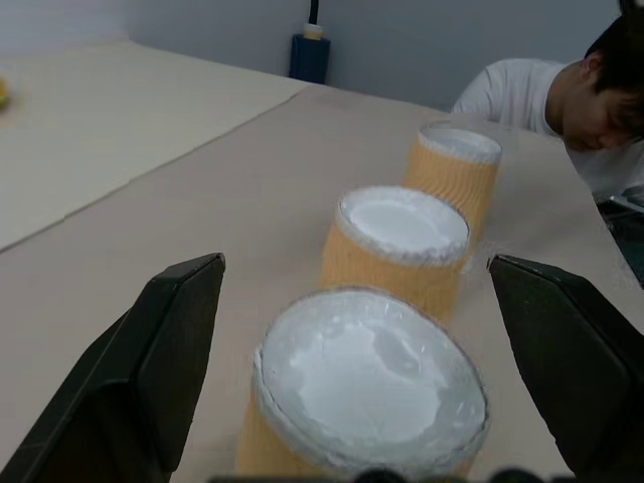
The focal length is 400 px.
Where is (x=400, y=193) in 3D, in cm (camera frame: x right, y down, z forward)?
(3.4, -2.1, 17.0)

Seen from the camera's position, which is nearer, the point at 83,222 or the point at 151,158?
the point at 83,222

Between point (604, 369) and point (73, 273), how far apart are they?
24.1cm

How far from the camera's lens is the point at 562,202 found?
39.6 centimetres

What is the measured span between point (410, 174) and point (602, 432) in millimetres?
199

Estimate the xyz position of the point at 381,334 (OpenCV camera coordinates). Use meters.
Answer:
(0.015, 0.023, 0.099)

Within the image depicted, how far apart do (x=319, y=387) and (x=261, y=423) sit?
0.014 m

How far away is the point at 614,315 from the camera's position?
68 millimetres

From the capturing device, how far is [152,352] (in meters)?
0.063

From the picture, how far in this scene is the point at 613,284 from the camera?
28.2 cm

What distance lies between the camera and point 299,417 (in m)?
0.077

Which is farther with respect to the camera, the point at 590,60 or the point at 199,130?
the point at 590,60

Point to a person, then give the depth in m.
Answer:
(565, 100), 0.847 m

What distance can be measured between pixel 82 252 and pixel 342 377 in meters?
0.211

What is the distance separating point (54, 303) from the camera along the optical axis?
0.199m

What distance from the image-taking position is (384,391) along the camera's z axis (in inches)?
3.35

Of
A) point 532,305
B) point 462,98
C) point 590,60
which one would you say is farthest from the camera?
point 462,98

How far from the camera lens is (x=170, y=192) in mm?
308
